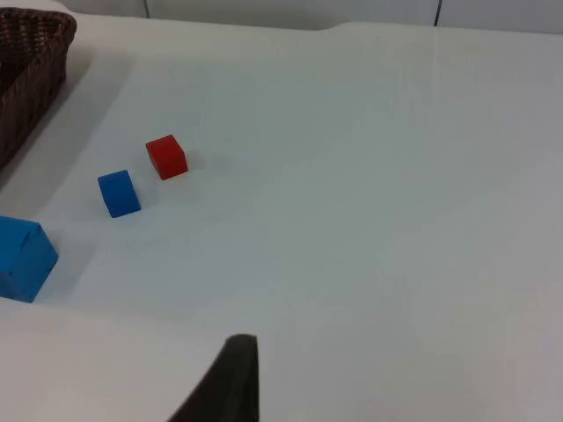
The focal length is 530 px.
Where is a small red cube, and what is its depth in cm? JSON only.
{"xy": [167, 157], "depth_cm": 52.5}
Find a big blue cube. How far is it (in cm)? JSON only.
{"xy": [21, 260], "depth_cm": 43.0}
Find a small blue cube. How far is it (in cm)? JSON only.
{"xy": [119, 192], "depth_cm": 49.5}
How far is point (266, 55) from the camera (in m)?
0.681
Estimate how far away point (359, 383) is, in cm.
40.1
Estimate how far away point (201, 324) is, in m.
0.436
